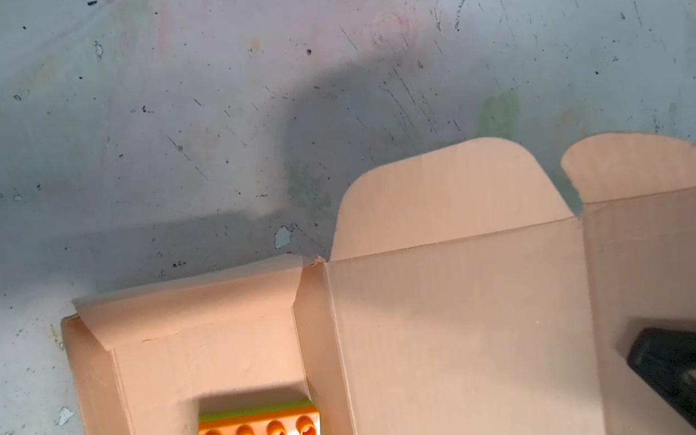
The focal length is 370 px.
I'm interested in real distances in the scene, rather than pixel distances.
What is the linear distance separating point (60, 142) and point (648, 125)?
408 millimetres

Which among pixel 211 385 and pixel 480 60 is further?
pixel 480 60

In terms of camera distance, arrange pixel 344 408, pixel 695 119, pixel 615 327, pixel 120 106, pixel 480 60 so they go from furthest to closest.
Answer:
1. pixel 695 119
2. pixel 480 60
3. pixel 120 106
4. pixel 344 408
5. pixel 615 327

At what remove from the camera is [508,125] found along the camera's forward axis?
0.29m

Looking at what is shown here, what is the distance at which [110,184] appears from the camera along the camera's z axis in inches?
7.47

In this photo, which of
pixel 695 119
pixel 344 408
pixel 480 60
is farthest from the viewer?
pixel 695 119

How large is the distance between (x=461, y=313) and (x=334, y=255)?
58mm

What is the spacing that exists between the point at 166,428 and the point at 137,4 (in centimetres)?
21.8

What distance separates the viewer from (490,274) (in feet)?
0.52

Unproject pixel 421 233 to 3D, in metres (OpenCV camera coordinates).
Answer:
(0.029, 0.008, 0.161)

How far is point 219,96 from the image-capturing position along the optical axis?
218mm

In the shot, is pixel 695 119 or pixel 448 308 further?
pixel 695 119

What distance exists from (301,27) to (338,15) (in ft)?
0.09

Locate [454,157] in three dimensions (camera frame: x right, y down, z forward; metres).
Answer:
(0.039, -0.020, 0.154)

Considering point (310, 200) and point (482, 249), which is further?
point (310, 200)

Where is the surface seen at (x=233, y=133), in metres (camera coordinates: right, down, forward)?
(-0.068, -0.044, 0.218)

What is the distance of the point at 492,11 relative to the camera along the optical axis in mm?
295

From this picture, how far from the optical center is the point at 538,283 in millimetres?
154

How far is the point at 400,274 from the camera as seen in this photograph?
0.540 ft

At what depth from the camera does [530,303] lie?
15.5cm

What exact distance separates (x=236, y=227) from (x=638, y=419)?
0.19 metres

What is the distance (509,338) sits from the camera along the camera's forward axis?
157 millimetres

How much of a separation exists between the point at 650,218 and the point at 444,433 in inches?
4.21
